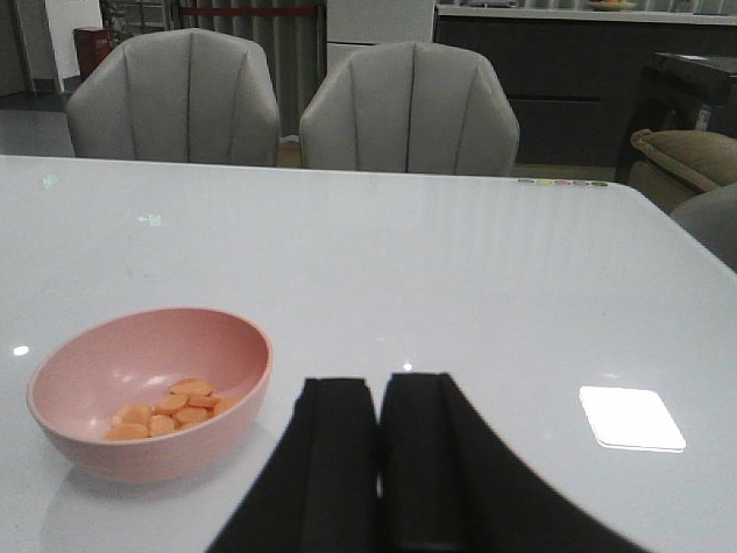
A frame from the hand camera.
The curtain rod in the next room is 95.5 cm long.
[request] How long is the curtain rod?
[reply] The curtain rod is 95.5 cm long.
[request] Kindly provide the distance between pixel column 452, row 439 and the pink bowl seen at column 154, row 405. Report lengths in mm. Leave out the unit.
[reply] 331
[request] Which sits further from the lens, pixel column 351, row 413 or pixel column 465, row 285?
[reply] pixel column 465, row 285
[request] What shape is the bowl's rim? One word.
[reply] Round
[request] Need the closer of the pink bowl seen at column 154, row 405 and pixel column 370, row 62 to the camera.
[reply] pink bowl seen at column 154, row 405
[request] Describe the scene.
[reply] A pink bowl holding orange slices sits on a glossy white table, with a small white square to the right and dark gripper fingers at the bottom. Two grey padded chairs stand on the far side of the table. Behind them is a dark counter with a light top.
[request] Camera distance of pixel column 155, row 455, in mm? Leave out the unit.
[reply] 291
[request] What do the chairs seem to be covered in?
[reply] The chairs seem to be covered in a soft fabric.
